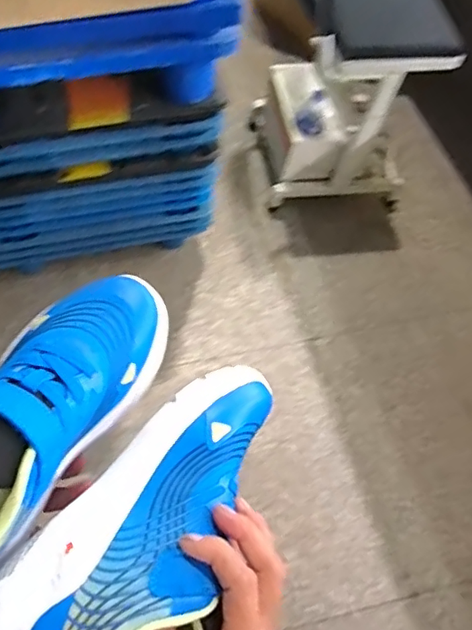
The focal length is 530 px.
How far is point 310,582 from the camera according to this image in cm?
120.6

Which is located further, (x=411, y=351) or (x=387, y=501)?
(x=411, y=351)

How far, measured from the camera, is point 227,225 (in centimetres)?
157.9

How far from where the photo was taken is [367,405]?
139.7 cm

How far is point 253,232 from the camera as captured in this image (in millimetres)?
1584

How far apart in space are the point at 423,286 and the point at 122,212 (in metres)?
0.876

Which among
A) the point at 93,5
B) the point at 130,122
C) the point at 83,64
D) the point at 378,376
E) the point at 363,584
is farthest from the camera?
the point at 378,376

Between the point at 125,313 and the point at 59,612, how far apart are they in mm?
181

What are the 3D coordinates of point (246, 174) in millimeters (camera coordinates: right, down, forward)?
(29, -445, 1673)

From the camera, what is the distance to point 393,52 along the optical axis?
3.823 feet

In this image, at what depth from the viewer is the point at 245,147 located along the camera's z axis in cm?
173.4

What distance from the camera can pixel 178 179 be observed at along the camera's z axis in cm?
118.1

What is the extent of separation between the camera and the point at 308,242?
162.7 cm

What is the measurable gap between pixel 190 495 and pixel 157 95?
2.705 feet

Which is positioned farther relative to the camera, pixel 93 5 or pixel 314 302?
pixel 314 302

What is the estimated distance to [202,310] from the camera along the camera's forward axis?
1443 mm

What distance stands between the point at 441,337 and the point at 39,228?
1.072 m

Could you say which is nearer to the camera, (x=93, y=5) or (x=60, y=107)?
(x=93, y=5)

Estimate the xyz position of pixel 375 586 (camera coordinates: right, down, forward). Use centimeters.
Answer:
(29.0, 57.6, 122.1)

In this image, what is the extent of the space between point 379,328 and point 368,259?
8.95 inches

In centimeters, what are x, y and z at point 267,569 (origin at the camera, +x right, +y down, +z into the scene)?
(1.6, 14.3, 31.6)

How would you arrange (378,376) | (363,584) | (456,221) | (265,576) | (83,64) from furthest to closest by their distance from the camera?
(456,221), (378,376), (363,584), (83,64), (265,576)

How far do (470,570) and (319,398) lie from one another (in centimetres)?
46.9
